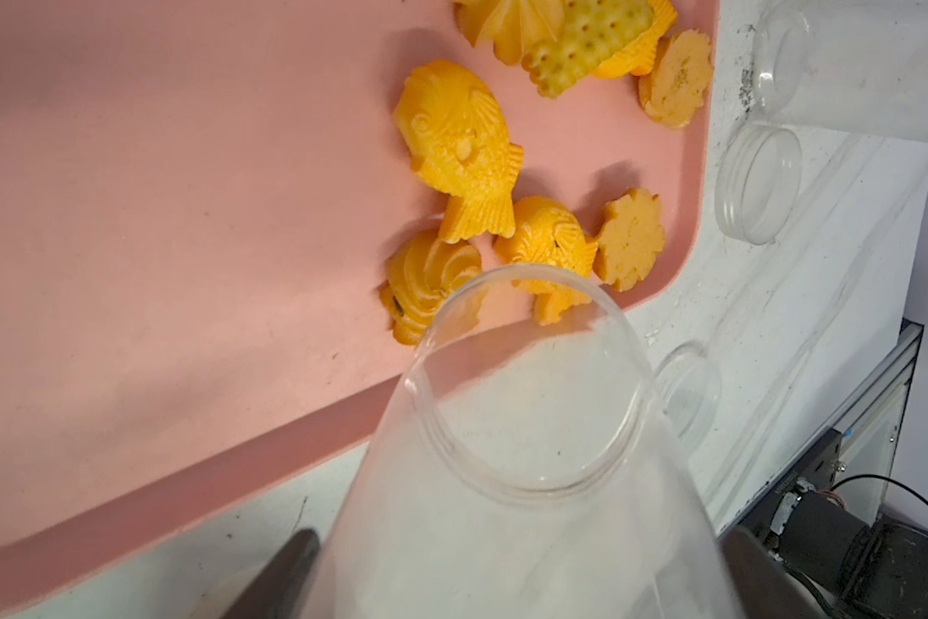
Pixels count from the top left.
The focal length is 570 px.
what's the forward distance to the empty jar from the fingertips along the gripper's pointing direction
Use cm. about 19.9 centimetres
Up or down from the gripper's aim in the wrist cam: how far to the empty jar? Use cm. 3.9 centimetres up
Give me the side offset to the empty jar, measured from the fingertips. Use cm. 17.4 centimetres to the right
